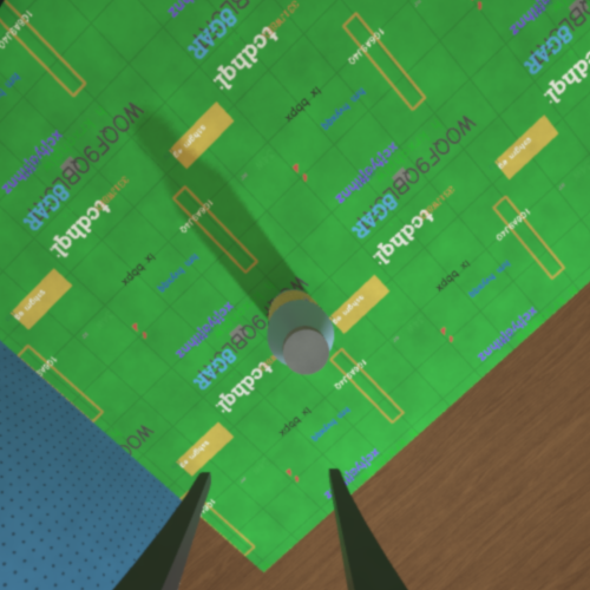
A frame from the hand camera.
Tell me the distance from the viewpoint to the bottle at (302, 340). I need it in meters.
0.23 m

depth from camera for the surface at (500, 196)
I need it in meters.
0.39 m

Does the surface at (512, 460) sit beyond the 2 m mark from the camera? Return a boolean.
false

